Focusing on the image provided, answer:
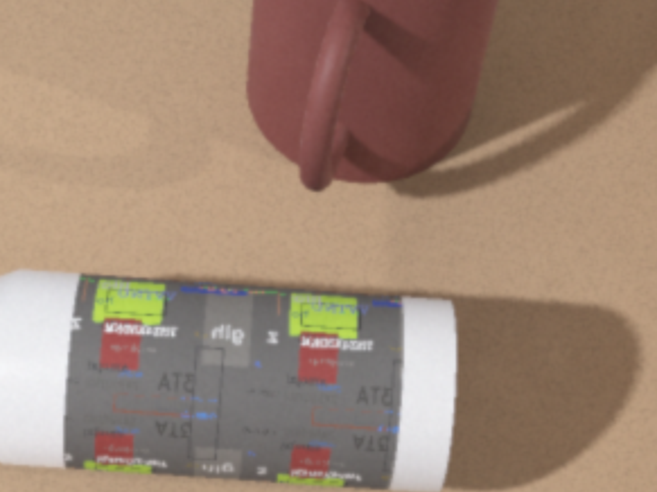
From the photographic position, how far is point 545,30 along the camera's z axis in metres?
0.706

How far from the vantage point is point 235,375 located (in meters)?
0.557

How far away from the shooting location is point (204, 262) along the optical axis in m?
0.641

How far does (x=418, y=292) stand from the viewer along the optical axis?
64.2 cm
